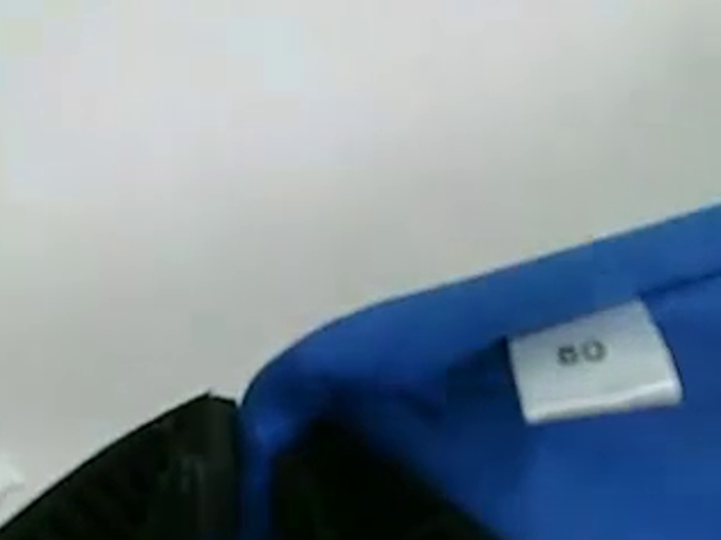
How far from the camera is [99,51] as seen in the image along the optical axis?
1.067ft

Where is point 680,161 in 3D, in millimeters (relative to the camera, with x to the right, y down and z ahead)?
(84, -29, 280)

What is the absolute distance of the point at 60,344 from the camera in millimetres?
295

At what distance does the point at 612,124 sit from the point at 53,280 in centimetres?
16.5

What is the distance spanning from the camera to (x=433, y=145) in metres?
0.293

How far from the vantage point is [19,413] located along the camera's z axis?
0.290 metres

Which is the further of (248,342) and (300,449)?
(248,342)

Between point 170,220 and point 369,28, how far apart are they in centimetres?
8.2

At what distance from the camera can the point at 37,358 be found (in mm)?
294

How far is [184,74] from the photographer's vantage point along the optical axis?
1.038ft

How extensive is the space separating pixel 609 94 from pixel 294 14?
9.7cm

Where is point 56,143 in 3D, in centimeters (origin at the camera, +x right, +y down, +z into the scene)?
(-9.5, -4.0, 31.7)

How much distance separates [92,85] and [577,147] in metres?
0.150

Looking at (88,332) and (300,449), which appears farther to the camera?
(88,332)

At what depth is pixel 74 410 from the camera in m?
0.287

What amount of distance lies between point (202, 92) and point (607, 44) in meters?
0.119

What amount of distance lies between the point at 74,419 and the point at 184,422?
170 millimetres

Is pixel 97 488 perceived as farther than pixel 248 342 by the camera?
No

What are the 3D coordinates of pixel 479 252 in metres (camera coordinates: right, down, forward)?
(0.032, -0.005, 0.282)

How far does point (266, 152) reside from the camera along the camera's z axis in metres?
0.302

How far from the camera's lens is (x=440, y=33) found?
0.999 ft
